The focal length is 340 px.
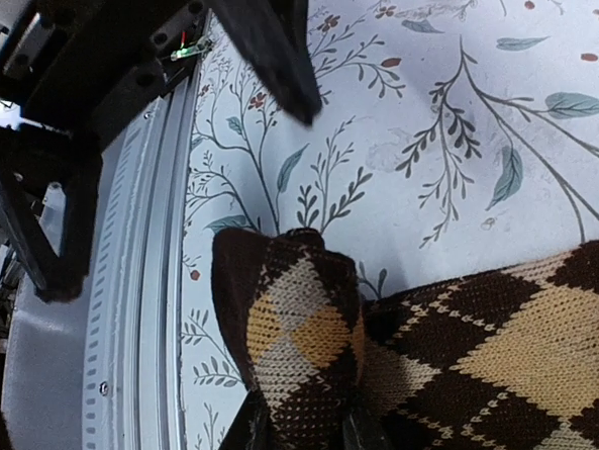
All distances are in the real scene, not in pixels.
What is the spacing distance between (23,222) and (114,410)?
0.152 m

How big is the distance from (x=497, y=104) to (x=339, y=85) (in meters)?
0.088

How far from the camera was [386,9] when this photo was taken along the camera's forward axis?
18.6cm

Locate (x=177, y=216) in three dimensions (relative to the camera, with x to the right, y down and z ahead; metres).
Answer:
(-0.081, -0.005, 0.219)

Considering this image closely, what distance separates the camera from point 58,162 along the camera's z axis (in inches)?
4.59

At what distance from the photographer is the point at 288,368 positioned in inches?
2.96

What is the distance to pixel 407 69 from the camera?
0.154 meters

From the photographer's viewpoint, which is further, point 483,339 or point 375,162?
point 375,162

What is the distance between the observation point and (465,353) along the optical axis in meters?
0.078

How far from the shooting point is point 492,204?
0.348 ft

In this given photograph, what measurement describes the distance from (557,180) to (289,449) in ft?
0.375

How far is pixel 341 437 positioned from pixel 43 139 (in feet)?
0.491

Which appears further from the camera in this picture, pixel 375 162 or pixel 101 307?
pixel 101 307

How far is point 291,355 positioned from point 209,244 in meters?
0.121

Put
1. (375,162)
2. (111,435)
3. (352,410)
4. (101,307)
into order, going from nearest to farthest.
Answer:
1. (352,410)
2. (375,162)
3. (111,435)
4. (101,307)

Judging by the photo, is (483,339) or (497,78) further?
(497,78)

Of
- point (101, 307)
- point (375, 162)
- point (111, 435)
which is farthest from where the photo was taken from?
point (101, 307)

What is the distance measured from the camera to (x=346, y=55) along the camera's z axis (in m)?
0.187

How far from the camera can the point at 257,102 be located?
21.9 cm

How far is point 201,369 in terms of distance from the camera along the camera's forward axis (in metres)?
0.152

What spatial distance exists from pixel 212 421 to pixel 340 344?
0.096 metres

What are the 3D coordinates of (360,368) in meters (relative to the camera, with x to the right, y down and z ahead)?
(0.015, 0.036, 0.082)

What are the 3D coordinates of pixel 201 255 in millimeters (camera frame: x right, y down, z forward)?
(-55, 17, 187)
